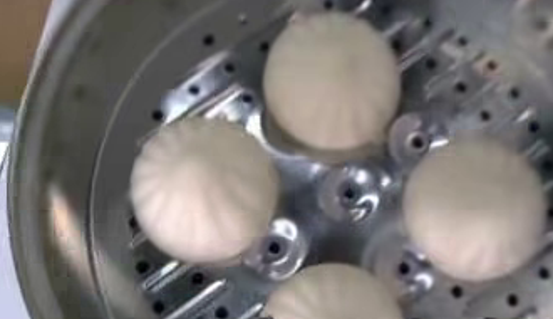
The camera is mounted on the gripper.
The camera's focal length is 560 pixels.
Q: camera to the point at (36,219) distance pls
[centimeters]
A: 24.9 cm.
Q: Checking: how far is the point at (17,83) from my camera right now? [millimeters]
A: 1373 mm.
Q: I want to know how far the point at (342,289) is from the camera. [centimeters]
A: 26.4 cm.
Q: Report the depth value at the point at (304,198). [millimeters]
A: 313 mm.
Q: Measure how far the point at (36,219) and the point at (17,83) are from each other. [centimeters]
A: 123.8 cm.
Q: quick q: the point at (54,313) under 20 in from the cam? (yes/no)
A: Yes.
